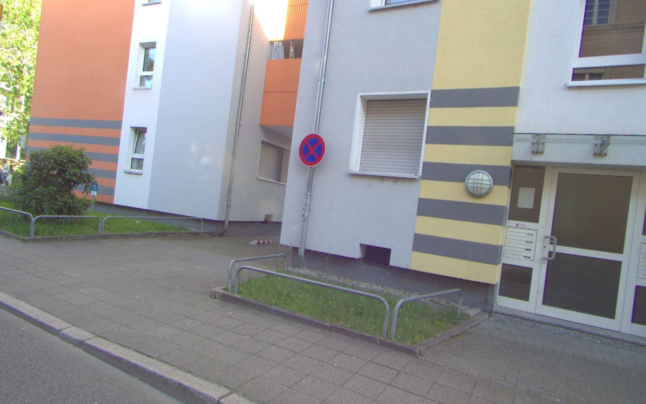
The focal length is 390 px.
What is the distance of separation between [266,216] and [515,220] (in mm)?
10114

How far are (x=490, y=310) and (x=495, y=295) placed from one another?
0.74ft

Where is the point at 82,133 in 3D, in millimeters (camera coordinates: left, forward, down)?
(8971, 14519, -2465)

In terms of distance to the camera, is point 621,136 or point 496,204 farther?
point 496,204

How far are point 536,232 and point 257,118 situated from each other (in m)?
9.51

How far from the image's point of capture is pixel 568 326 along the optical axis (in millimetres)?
5342

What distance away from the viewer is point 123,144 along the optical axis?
1358 centimetres

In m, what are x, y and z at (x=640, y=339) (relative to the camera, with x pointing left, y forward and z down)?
(-4.15, 5.19, 1.73)

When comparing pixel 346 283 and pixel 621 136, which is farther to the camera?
pixel 346 283

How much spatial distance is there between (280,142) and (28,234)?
27.8 ft

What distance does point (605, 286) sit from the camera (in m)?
5.45

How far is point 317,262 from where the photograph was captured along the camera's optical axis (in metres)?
7.35

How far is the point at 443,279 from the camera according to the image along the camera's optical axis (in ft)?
20.4

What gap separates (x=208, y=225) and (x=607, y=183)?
997cm

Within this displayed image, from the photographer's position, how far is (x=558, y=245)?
568cm

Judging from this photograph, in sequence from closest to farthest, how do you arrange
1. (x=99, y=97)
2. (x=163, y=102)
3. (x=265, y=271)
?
(x=265, y=271) → (x=163, y=102) → (x=99, y=97)

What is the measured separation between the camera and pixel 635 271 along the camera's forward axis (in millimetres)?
5314

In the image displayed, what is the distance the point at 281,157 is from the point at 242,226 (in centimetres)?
345

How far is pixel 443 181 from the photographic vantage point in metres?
6.17

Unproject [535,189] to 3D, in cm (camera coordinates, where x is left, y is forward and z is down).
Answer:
(-318, 598, -17)

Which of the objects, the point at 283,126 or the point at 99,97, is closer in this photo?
the point at 283,126

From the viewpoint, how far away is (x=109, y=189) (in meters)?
13.7

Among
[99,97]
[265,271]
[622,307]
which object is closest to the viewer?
[622,307]
